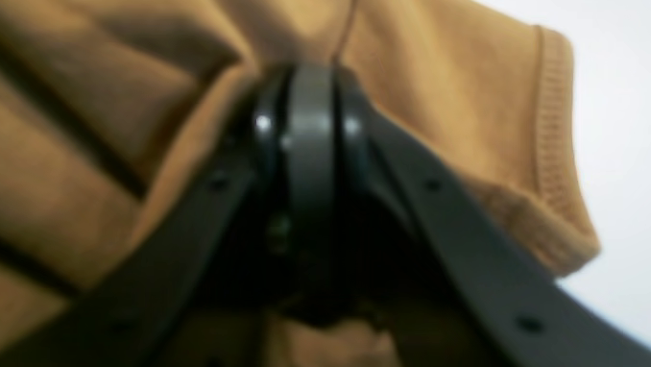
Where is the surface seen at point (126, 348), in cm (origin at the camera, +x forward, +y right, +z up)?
(5.6, -2.1, -1.7)

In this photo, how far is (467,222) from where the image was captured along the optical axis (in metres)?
0.077

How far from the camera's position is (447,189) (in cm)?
8.4

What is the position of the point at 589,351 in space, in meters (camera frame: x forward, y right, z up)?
(0.057, 0.028, -0.017)

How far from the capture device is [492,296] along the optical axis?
65mm

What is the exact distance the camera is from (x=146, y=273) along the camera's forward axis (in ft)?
0.217

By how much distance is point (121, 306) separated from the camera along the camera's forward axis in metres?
0.061

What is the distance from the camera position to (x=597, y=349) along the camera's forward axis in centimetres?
5.7

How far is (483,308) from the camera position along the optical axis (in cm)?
6.3

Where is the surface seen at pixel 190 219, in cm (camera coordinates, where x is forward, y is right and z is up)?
(7.6, -1.9, -0.5)

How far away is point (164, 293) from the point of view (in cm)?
6.3

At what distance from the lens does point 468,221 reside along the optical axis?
77 mm
